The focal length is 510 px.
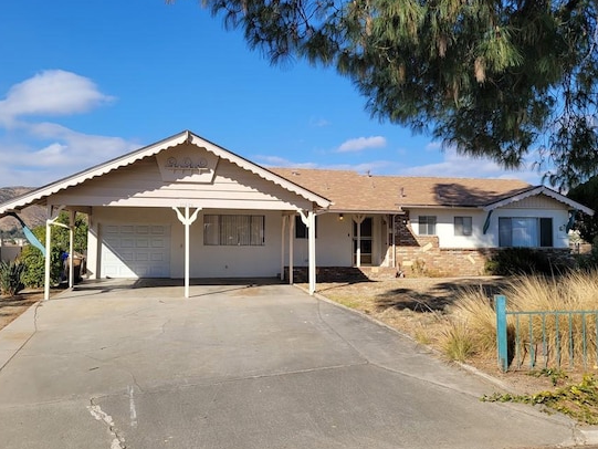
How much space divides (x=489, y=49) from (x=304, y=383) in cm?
470

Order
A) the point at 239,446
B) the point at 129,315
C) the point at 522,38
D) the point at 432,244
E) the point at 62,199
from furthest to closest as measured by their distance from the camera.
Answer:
the point at 432,244 > the point at 62,199 > the point at 129,315 > the point at 522,38 > the point at 239,446

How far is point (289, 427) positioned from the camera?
5129mm

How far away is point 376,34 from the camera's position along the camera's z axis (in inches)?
254

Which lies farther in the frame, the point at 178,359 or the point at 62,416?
the point at 178,359

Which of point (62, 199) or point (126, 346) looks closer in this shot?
point (126, 346)

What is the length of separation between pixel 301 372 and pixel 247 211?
13149 mm

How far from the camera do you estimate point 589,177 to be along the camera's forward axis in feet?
27.2

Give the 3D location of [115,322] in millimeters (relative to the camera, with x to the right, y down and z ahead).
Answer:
(-3857, 2056, 10604)

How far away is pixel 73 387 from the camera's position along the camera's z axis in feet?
20.6

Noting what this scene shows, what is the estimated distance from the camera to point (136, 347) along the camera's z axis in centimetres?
840

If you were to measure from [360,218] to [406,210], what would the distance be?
2006mm

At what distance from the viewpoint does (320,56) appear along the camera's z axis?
7492 millimetres

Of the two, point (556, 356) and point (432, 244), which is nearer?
point (556, 356)

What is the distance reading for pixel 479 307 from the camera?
8.17 metres

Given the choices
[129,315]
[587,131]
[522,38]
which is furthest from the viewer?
[129,315]

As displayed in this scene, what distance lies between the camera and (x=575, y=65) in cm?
742

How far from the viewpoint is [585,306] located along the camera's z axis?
7786mm

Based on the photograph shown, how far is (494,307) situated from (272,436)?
4.68m

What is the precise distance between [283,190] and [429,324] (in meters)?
6.57

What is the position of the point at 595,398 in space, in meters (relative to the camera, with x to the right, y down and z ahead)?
(3.27, 1.92, 5.79)

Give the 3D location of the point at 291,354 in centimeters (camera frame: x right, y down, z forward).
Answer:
(-12, 203, 800)

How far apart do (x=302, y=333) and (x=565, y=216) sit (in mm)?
17382
